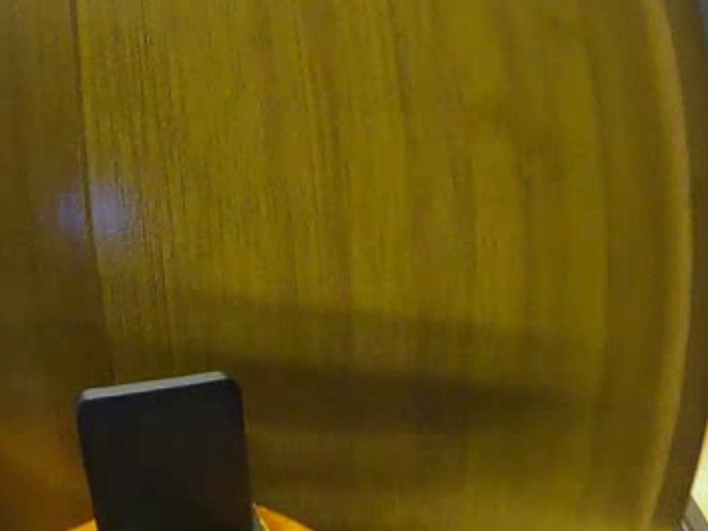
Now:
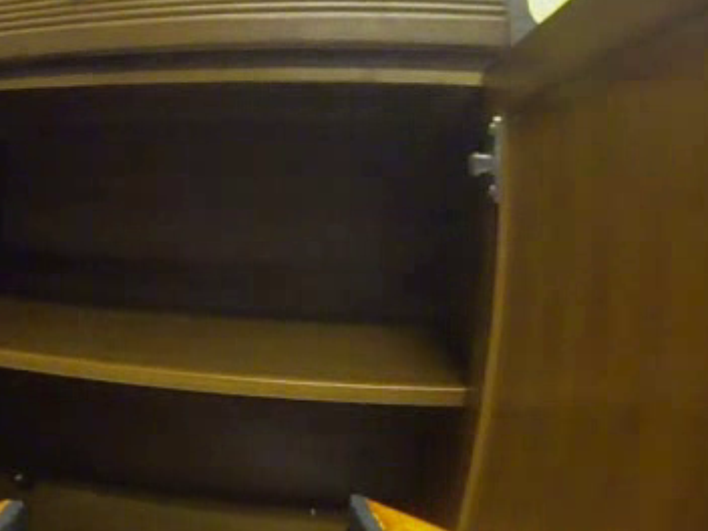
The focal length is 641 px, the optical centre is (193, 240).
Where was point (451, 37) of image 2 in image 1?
out of view
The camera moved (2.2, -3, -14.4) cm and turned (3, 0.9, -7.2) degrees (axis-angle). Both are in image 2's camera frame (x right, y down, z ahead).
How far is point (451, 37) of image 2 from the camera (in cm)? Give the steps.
Match in image 1: out of view, so can't triangulate
Depth ≈ 34.8 cm
